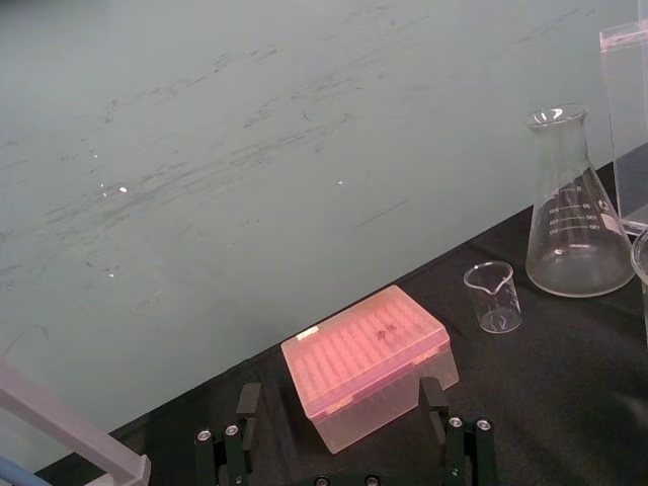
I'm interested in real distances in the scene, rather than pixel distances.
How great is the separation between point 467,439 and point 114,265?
57.5cm

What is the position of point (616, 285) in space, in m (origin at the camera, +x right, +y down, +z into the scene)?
(0.229, 0.033, 0.315)

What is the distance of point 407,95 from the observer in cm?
65.2

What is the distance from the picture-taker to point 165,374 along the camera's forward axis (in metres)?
0.662

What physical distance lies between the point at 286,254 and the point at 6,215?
386 mm

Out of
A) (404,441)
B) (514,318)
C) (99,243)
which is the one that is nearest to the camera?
(404,441)

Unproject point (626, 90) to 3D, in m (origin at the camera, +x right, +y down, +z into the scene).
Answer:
(0.225, -0.115, 0.299)

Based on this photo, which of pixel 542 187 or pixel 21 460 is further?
pixel 21 460

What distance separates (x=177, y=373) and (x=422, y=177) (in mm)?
534

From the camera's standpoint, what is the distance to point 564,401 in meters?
0.257

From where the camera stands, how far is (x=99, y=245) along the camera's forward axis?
572 mm

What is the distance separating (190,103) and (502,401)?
518 millimetres

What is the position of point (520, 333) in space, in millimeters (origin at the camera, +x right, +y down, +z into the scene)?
(156, 73, 322)

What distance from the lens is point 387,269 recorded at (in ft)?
2.403

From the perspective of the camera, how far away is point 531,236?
35.6cm

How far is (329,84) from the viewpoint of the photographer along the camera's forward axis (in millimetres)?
610

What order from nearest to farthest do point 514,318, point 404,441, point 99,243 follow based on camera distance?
point 404,441
point 514,318
point 99,243

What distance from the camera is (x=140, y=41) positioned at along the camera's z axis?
1.697 ft

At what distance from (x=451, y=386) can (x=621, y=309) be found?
0.140 meters

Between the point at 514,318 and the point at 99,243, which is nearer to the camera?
the point at 514,318

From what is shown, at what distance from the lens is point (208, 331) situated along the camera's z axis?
2.174ft

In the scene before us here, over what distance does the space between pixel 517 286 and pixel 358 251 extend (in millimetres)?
354

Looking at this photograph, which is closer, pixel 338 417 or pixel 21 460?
pixel 338 417
